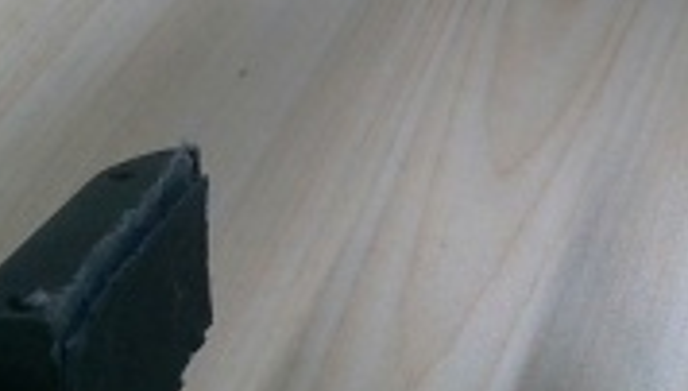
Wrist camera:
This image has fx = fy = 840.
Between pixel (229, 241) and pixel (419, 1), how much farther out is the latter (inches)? 0.9 in
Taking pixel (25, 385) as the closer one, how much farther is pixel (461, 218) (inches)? 2.8 in
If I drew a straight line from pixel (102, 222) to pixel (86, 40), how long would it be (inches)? 3.2 in
